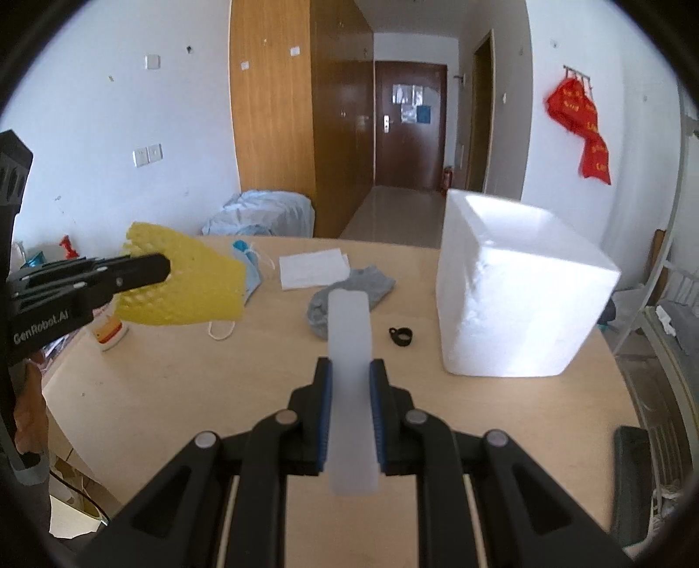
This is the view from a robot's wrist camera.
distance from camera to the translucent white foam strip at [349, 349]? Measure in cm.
approximately 12.4 cm
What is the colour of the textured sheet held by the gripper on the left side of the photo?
The textured sheet held by the gripper on the left is yellow.
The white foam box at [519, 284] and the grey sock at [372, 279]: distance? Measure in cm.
approximately 24.2 cm
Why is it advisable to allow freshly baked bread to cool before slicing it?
Allowing bread to cool lets its interior set, so that it slices cleanly rather than becoming gummy or torn.
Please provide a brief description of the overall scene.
The photo shows a room viewed from above a gripper, with various items such as crumpled grey fabric and a white box-shaped object in front of it. A second gripper, held by a person, is visible on the left. In the background, a passage beside a tall wooden cabinet leads to a dark brown door.
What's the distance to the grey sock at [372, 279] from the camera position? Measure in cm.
approximately 40.9 cm
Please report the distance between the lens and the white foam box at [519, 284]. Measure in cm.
approximately 19.4 cm
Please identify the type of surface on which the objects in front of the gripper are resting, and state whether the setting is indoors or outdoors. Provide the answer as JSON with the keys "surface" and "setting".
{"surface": "table", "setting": "indoors"}
